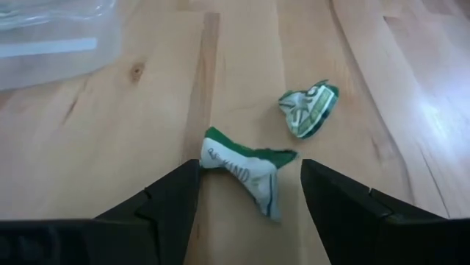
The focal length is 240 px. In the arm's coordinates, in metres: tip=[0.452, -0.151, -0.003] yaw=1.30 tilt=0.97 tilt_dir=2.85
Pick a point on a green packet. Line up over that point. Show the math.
Green packet: pixel (307, 105)
Spot straight below the gripper: (256, 172)
Error right in the picture: about 0.027 m
Error up in the picture: about 0.036 m
Picture right, in the arm's axes = (cos(yaw), sin(yaw)) = (cos(1.30), sin(1.30)) = (0.267, 0.964)
Picture up, in the arm's axes = (-sin(yaw), cos(yaw)) = (-0.964, 0.267)
Move = error right * picture right + error up * picture up = 0.027 * (0.267, 0.964) + 0.036 * (-0.964, 0.267) = (-0.027, 0.036) m
New position = tip + move = (0.452, -0.151) + (-0.027, 0.036) = (0.425, -0.115) m
Length of the move = sqrt((-0.027)^2 + 0.036^2) = 0.045 m
Lined up to begin with (within 0.02 m)? 0.045 >= 0.02, so no
